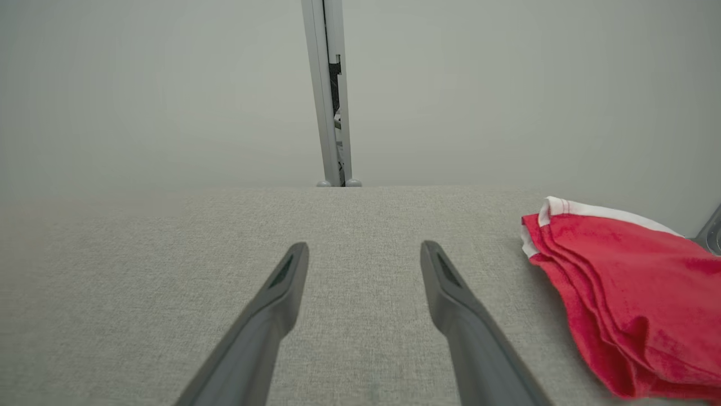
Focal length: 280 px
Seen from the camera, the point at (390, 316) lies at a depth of twenty centimetres.
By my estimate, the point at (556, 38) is fifty centimetres from the camera.
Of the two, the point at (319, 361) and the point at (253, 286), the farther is the point at (253, 286).
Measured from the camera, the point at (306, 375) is seventeen centimetres away.
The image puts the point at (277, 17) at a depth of fifty centimetres.
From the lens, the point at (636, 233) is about twenty-one centimetres away.
